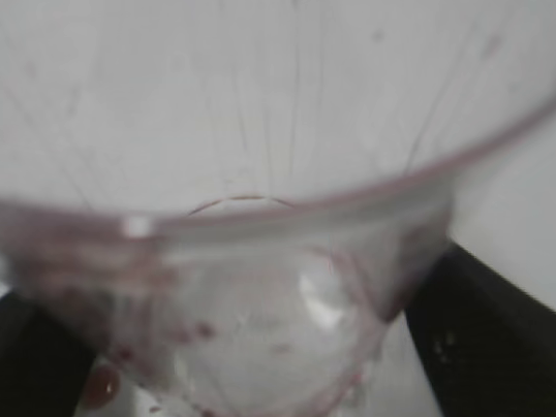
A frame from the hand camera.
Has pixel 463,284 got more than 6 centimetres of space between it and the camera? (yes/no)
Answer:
Yes.
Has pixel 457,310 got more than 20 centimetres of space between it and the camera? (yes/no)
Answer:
No.
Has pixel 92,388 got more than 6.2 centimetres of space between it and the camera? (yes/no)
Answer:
Yes.
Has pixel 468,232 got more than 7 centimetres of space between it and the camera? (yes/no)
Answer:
Yes.
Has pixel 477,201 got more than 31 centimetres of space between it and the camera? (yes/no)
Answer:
No.
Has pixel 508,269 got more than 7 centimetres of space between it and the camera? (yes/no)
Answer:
Yes.
